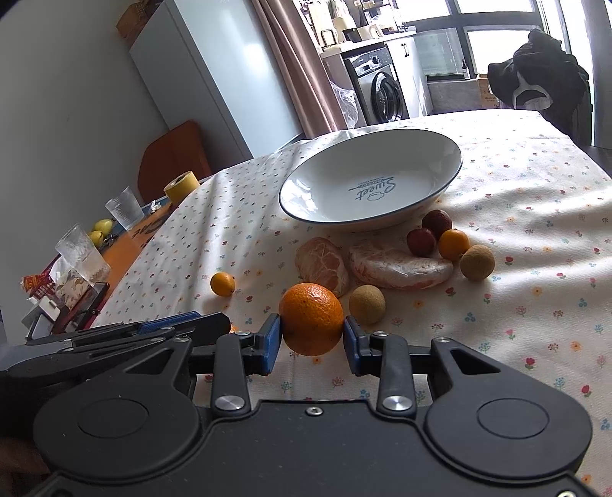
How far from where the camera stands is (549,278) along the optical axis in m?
0.151

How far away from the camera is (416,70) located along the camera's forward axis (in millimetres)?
2036

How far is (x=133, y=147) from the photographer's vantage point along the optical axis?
3.735 ft

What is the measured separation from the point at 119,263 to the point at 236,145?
72.1cm

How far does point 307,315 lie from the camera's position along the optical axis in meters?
0.130

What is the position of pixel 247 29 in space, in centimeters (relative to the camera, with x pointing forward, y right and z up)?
(90.7, -27.9, 93.9)

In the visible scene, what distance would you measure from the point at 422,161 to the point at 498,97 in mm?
964

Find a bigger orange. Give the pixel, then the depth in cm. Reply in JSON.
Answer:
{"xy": [311, 324], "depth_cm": 12.9}

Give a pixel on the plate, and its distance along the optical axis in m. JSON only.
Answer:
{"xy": [439, 152], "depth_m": 0.287}

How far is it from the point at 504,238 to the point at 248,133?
3.395 feet

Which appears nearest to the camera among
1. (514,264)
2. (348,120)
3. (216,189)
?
(514,264)

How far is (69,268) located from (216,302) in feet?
1.567

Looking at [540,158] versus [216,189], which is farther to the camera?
[216,189]

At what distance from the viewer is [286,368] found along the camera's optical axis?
7.45 inches

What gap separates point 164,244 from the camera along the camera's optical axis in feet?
1.457

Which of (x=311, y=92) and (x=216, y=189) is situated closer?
(x=216, y=189)

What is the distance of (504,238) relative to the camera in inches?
7.79

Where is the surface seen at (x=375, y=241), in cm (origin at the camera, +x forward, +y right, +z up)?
(24.1, 5.3, 0.9)

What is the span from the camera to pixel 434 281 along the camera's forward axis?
0.613 feet
